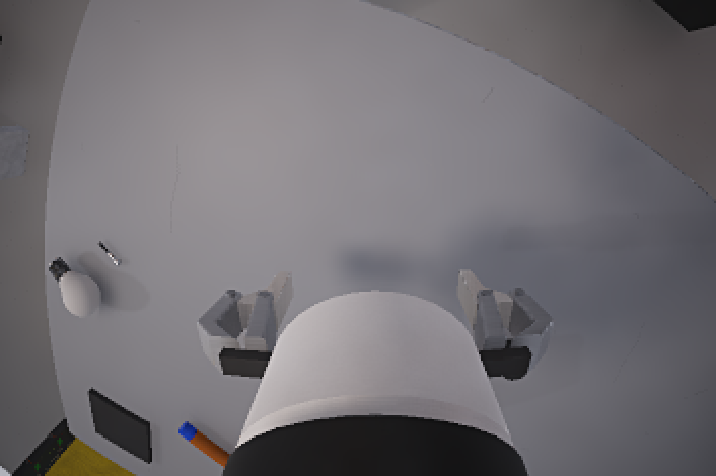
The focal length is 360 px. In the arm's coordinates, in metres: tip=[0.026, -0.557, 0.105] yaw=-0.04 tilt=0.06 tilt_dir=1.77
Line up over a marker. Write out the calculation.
Marker: at (203, 444)
Spot straight below the gripper: (376, 250)
Offset right in the picture ≈ -0.160 m
Offset up in the picture ≈ -0.191 m
Picture right, in the arm's axes = (cos(yaw), sin(yaw)) = (cos(-0.04), sin(-0.04)) = (0.999, -0.040)
Picture up, in the arm's axes = (-sin(yaw), cos(yaw)) = (0.040, 0.999)
Move = offset right × picture right + offset up × picture up = -0.160 × (0.999, -0.040) + (-0.191) × (0.040, 0.999) = (-0.167, -0.184) m
Target = tip + move = (0.026, -0.557) + (-0.167, -0.184) = (-0.141, -0.741) m
Distance to move = √((-0.167)² + (-0.184)²) = 0.248 m
Lined up already (within 0.02 m)? 0.248 ≥ 0.02, so no
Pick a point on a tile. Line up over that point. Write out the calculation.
Tile: at (120, 426)
Spot straight below the gripper: (376, 250)
Offset right in the picture ≈ -0.273 m
Offset up in the picture ≈ -0.205 m
Picture right, in the arm's axes = (cos(yaw), sin(yaw)) = (cos(-0.04), sin(-0.04)) = (0.999, -0.040)
Picture up, in the arm's axes = (-sin(yaw), cos(yaw)) = (0.040, 0.999)
Move = offset right × picture right + offset up × picture up = -0.273 × (0.999, -0.040) + (-0.205) × (0.040, 0.999) = (-0.281, -0.194) m
Target = tip + move = (0.026, -0.557) + (-0.281, -0.194) = (-0.255, -0.751) m
Distance to move = √((-0.281)² + (-0.194)²) = 0.341 m
Lined up already (within 0.02 m)? 0.341 ≥ 0.02, so no
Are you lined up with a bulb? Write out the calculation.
Bulb: at (76, 288)
Spot straight below the gripper: (376, 250)
Offset right in the picture ≈ -0.232 m
Offset up in the picture ≈ -0.027 m
Picture right, in the arm's axes = (cos(yaw), sin(yaw)) = (cos(-0.04), sin(-0.04)) = (0.999, -0.040)
Picture up, in the arm's axes = (-sin(yaw), cos(yaw)) = (0.040, 0.999)
Move = offset right × picture right + offset up × picture up = -0.232 × (0.999, -0.040) + (-0.027) × (0.040, 0.999) = (-0.233, -0.018) m
Target = tip + move = (0.026, -0.557) + (-0.233, -0.018) = (-0.207, -0.575) m
Distance to move = √((-0.233)² + (-0.018)²) = 0.234 m
Lined up (within 0.02 m)? 0.234 ≥ 0.02, so no
